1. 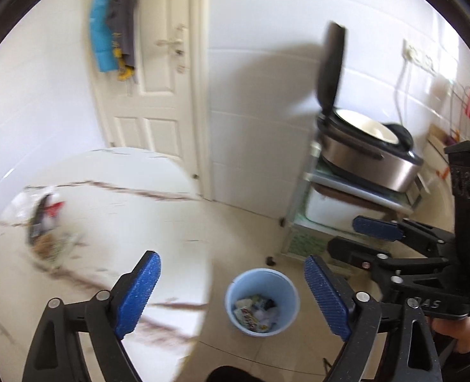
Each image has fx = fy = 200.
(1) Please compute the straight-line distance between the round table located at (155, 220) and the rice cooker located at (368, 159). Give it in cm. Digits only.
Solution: 48.6
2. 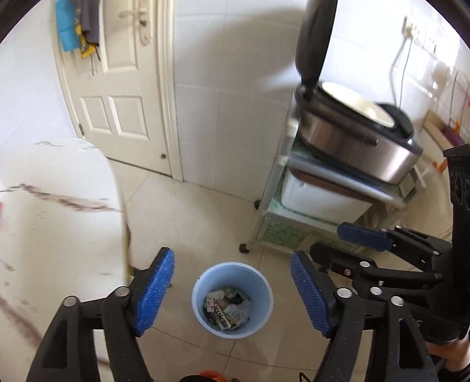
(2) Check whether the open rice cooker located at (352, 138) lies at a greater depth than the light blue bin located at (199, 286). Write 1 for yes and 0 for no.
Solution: 0
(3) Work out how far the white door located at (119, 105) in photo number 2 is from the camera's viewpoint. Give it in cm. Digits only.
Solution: 82.3
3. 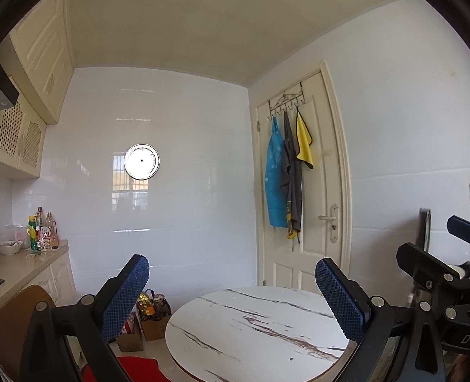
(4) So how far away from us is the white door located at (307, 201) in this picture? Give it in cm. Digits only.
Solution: 128.9
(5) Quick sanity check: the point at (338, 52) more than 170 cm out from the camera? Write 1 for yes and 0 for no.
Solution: 0
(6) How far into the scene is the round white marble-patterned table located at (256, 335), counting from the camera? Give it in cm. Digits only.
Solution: 32.2
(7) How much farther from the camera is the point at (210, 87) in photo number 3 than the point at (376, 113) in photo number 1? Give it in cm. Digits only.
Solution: 122.6
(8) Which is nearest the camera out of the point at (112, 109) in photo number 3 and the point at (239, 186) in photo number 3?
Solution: point at (112, 109) in photo number 3
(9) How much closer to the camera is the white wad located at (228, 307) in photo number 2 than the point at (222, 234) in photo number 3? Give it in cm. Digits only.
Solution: 107.4
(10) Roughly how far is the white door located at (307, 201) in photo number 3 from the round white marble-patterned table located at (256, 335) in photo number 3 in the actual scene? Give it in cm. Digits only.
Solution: 108.8
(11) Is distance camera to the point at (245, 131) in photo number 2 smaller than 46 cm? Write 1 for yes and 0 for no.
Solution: 0
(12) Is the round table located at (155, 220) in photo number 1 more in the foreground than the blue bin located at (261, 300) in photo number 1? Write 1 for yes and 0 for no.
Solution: 1
